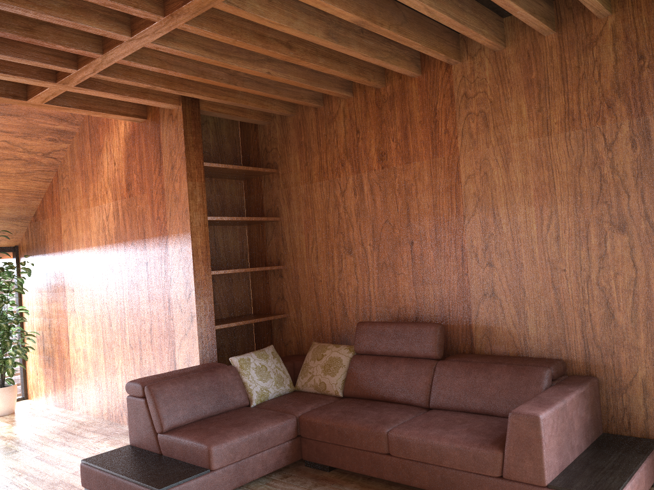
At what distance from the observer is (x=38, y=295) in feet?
18.0

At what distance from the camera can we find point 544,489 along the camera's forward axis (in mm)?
2333

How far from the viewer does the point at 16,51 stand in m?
2.82

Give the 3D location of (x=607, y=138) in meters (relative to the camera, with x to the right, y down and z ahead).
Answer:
(1.37, -0.56, 2.86)

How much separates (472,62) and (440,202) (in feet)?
2.76

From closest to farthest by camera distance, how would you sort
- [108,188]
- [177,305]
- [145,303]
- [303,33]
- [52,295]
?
[303,33] → [177,305] → [145,303] → [108,188] → [52,295]

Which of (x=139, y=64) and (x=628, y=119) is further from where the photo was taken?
(x=139, y=64)

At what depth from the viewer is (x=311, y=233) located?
13.9 feet

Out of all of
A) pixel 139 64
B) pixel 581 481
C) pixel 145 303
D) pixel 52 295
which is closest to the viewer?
pixel 581 481

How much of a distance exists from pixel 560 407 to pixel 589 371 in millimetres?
580

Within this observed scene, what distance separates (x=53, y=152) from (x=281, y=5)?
10.4ft

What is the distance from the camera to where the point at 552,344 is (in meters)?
3.08

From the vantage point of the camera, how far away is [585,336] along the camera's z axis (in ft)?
9.73

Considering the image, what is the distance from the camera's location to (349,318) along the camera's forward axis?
13.2 feet

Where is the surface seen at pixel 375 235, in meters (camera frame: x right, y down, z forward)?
(0.26, -0.09, 3.84)

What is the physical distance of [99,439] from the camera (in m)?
4.10

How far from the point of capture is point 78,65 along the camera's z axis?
3.04 metres

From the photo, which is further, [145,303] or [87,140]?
[87,140]

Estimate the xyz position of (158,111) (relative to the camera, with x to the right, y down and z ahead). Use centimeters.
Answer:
(-126, -97, 401)

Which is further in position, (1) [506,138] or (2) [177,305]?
(2) [177,305]

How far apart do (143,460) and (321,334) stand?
62.1 inches

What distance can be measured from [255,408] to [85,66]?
2.15 m

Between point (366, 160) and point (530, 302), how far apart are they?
1.45 metres
